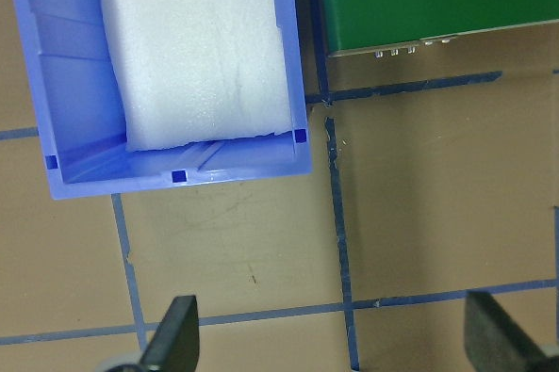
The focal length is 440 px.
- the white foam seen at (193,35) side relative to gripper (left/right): left
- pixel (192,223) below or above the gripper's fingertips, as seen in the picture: above
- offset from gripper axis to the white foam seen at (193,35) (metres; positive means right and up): (-0.106, 0.132)
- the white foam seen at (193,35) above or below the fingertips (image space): above
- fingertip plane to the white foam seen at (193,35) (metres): 0.256
